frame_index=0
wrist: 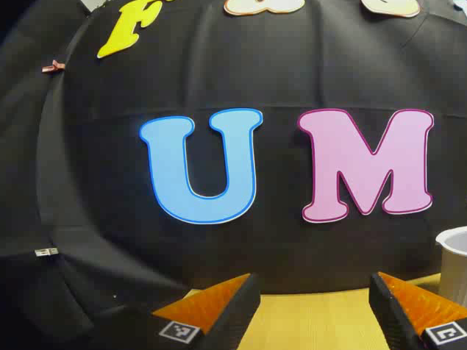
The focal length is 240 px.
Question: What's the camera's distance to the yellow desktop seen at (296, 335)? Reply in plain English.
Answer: Close to 42.9 centimetres.

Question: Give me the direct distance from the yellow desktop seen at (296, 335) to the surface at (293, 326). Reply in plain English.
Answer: I get 4.1 centimetres.

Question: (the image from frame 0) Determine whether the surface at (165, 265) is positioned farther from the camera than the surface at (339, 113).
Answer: yes

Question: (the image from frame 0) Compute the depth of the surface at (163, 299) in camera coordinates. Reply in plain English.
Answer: About 63.8 centimetres.

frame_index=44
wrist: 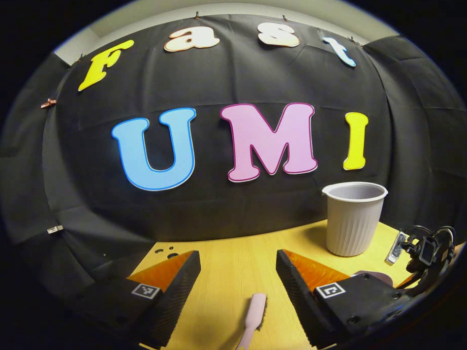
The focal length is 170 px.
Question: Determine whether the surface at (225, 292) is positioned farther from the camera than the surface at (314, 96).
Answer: no

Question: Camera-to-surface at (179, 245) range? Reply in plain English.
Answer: The depth is 59.7 centimetres.

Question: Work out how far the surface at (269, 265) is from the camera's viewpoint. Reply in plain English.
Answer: It's about 46.1 centimetres away.

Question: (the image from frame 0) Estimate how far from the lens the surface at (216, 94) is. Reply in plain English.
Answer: About 49.3 centimetres.

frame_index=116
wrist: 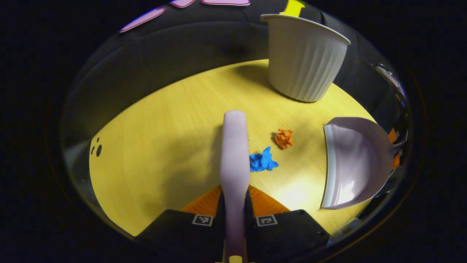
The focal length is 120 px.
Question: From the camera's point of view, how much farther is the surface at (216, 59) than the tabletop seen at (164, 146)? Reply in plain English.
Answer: The surface at (216, 59) sits 12.7 centimetres further back.

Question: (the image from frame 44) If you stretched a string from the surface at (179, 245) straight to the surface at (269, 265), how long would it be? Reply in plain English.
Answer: roughly 37.0 centimetres

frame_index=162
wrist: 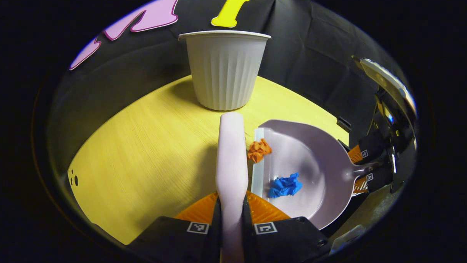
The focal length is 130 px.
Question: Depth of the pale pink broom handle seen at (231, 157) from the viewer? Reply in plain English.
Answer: Around 12.1 centimetres.

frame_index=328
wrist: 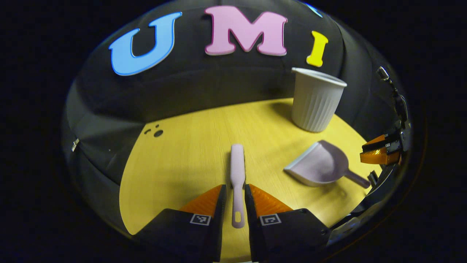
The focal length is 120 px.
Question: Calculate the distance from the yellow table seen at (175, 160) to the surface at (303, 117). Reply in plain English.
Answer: Best guess: 45.2 centimetres.

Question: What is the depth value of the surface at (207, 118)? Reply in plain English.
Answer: About 46.2 centimetres.

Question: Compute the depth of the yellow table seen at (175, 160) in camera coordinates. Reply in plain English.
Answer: 30.1 centimetres.

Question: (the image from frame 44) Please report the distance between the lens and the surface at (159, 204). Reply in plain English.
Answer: The depth is 51.2 centimetres.

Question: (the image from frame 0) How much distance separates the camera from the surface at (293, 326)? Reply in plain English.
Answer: Estimated at 47.0 centimetres.

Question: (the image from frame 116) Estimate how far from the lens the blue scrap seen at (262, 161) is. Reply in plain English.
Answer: Depth: 14.6 centimetres.

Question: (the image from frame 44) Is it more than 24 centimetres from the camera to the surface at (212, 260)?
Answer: yes

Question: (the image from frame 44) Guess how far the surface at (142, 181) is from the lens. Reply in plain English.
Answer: That's 46.9 centimetres.

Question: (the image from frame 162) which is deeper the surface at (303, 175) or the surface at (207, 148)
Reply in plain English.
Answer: The surface at (207, 148) lies farther out.

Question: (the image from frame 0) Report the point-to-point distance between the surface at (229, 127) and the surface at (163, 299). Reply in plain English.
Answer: Best guess: 61.9 centimetres.

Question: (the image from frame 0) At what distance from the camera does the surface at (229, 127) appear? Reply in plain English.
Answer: Somewhere near 48.3 centimetres.

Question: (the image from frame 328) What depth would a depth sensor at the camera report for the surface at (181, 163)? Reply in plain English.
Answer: 29.5 centimetres.

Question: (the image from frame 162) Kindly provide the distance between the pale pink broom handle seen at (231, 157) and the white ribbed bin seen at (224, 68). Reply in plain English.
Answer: About 22.0 centimetres apart.

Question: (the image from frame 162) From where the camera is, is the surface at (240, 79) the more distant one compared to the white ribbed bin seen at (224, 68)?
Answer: yes

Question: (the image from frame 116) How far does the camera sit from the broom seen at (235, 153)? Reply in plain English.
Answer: It's roughly 12.3 centimetres from the lens.

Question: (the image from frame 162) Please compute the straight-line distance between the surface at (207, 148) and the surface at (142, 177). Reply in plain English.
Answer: Straight line: 18.2 centimetres.

